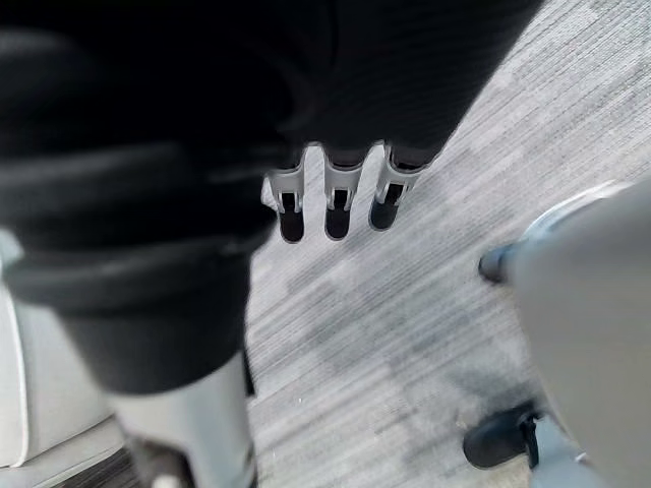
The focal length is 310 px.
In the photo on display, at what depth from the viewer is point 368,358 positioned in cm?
56.2

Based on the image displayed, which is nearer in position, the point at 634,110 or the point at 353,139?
the point at 353,139

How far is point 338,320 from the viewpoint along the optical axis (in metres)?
0.58

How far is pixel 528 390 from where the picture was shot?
478 millimetres

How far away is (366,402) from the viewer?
56.3cm

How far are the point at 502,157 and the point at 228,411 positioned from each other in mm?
562

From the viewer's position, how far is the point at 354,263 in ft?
1.88

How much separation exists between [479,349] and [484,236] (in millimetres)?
184

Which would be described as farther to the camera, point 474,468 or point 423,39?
point 474,468

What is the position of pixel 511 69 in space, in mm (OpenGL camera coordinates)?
(309, 299, -486)

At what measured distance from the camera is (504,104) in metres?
0.49

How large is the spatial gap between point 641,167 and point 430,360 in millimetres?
422

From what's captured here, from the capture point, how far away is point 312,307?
1.968ft

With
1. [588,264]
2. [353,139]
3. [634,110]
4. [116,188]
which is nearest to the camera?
[116,188]

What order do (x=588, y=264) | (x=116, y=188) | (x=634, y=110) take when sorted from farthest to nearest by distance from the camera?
(x=634, y=110) > (x=588, y=264) > (x=116, y=188)

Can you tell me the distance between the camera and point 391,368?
549 millimetres

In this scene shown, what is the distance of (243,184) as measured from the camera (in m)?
0.05

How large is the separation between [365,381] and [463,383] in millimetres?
163

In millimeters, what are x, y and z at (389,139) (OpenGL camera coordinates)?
(17, 27, -72)

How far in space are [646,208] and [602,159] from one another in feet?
1.58

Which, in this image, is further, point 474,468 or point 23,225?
point 474,468

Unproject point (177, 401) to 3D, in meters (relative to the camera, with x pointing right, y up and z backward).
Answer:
(-0.029, -0.030, -0.064)

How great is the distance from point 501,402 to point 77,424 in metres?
0.68
